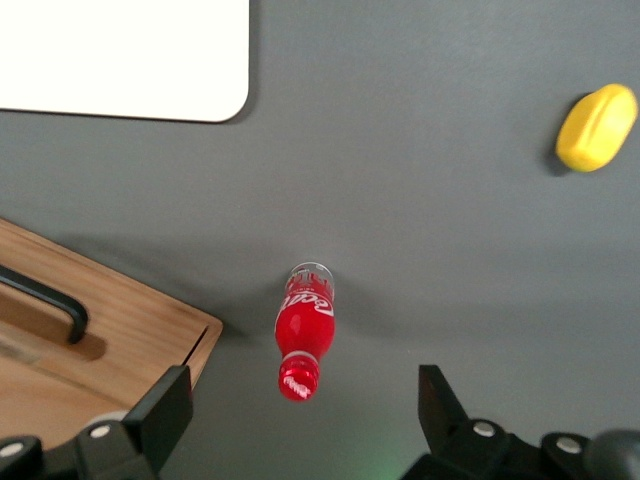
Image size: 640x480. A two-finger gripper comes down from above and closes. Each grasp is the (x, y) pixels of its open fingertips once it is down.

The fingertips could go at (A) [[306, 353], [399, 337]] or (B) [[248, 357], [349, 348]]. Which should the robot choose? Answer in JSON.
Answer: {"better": "B", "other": "finger_hits_object"}

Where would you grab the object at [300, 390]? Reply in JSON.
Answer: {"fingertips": [[253, 363], [345, 352]]}

